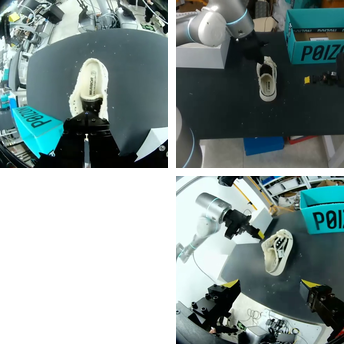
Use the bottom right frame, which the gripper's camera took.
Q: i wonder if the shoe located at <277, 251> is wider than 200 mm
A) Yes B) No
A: B
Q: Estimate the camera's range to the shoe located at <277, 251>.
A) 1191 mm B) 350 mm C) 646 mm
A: B
